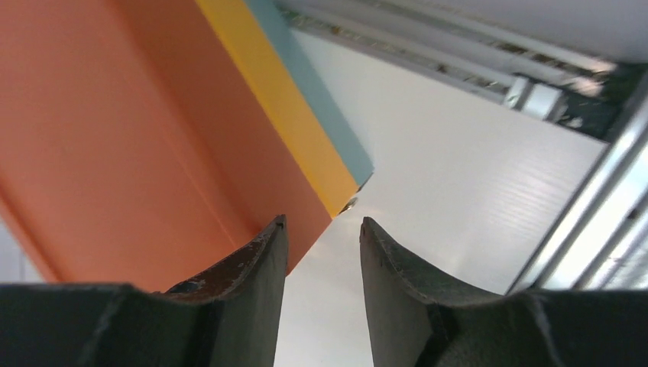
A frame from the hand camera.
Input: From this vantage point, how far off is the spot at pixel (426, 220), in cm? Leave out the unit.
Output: 34.4
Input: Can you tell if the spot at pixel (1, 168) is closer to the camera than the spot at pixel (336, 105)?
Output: yep
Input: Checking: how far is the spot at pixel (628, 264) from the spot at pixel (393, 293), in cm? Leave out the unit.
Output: 33.7
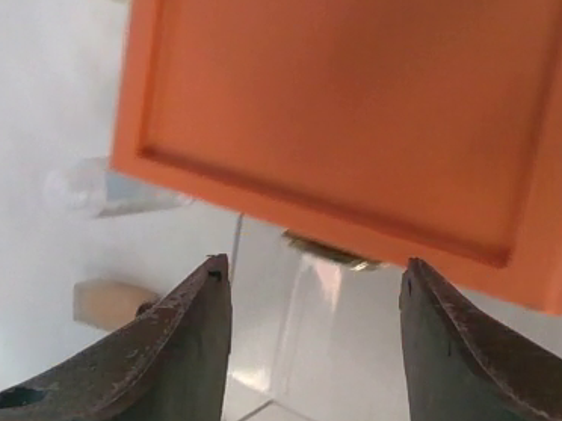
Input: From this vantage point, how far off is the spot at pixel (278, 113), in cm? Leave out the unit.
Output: 20.0
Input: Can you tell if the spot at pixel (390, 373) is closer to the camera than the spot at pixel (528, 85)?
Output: nope
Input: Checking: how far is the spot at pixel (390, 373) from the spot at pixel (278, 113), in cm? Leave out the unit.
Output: 27.4
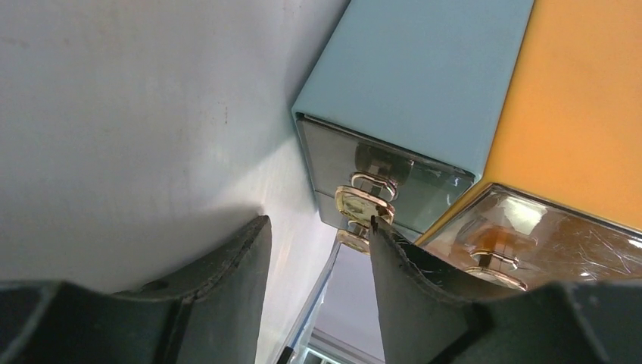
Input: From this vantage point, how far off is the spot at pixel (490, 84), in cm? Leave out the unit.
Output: 12.5
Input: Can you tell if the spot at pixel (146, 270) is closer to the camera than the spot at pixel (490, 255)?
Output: yep
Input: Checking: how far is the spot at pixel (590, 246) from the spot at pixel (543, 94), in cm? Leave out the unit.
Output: 6.1
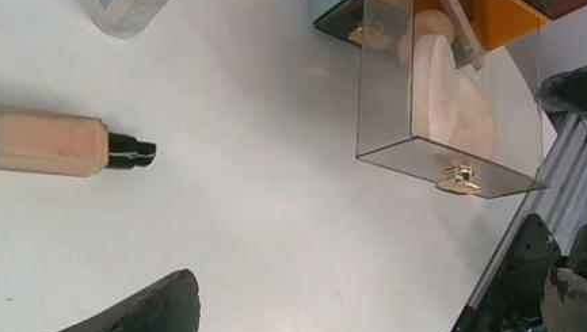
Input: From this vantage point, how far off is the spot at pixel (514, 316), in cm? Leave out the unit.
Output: 58.8
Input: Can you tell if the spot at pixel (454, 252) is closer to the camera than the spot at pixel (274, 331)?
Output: nope
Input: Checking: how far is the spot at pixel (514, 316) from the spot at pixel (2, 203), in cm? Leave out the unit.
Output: 48.2
